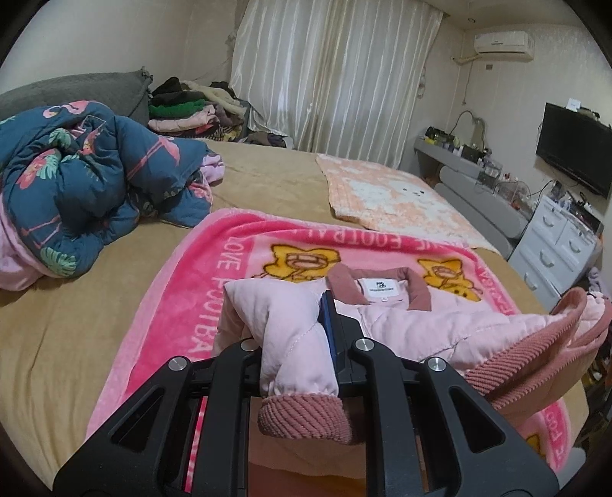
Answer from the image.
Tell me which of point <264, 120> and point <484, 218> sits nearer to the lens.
Point <484, 218>

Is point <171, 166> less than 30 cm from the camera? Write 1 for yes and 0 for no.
0

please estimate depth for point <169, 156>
Approx. 54.8 cm

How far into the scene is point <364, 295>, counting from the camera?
Approx. 45.2 cm

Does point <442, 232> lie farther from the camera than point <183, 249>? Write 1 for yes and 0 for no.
1

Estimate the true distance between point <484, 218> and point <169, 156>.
Approx. 199.4 cm

